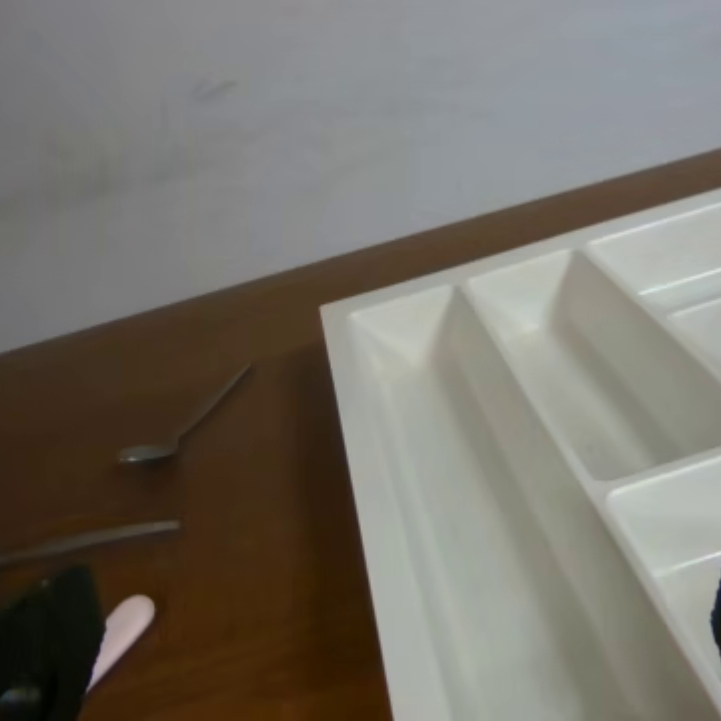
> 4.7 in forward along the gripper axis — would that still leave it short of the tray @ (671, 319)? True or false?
true
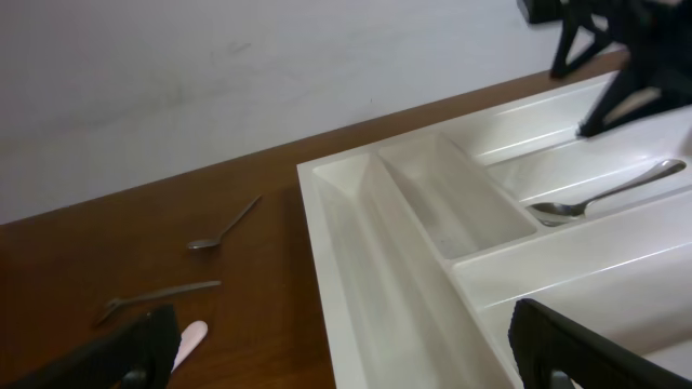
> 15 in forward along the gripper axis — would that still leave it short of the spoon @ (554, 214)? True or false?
false
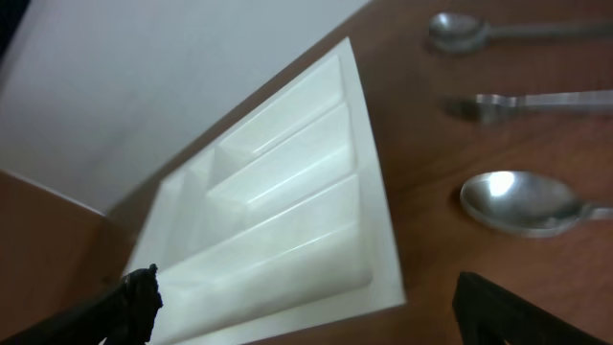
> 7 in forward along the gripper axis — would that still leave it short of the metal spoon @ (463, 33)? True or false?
true
